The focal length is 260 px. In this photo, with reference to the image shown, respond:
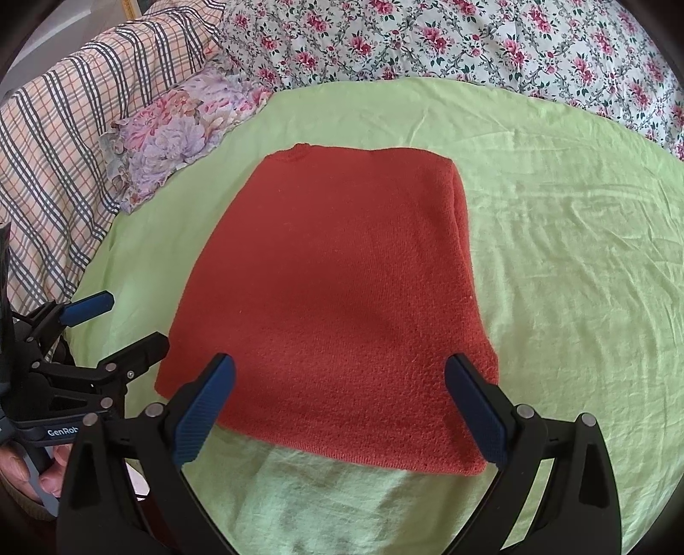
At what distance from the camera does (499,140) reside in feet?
0.916

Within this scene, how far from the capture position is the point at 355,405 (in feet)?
0.440

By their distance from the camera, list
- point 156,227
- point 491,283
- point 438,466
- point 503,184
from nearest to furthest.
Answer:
point 438,466 → point 491,283 → point 503,184 → point 156,227

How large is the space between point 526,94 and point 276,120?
0.490 meters

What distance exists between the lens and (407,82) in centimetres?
37.1

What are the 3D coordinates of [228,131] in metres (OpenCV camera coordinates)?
(-0.263, -0.355, 0.494)

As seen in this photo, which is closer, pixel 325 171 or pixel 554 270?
pixel 554 270

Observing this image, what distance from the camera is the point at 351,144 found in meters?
0.344

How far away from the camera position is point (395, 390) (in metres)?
0.135

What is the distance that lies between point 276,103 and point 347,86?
167mm

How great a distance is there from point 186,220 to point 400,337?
363mm

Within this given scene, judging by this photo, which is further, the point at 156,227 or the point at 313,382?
the point at 156,227

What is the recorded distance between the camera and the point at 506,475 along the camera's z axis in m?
0.043

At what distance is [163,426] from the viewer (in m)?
0.061

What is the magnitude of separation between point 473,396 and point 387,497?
0.325ft

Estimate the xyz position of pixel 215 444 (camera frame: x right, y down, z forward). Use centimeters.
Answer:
(-9.8, 12.5, 15.9)

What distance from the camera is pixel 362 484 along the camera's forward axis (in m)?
0.128
